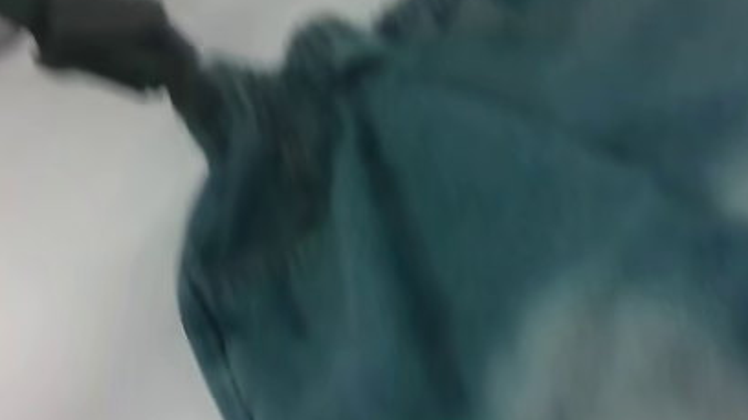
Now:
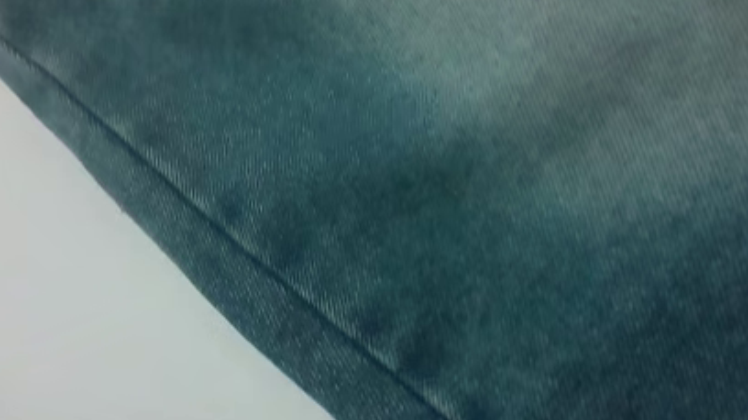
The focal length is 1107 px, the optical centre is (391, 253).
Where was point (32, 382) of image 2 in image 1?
out of view
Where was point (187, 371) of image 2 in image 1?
out of view
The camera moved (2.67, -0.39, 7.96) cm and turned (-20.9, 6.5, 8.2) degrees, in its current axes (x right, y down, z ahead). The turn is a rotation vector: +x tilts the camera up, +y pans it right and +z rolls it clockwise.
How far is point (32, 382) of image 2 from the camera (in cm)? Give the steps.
Match in image 1: out of view, so can't triangulate
Depth ≈ 29.7 cm
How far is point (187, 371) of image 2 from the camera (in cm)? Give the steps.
Match in image 1: out of view, so can't triangulate
Depth ≈ 27.2 cm
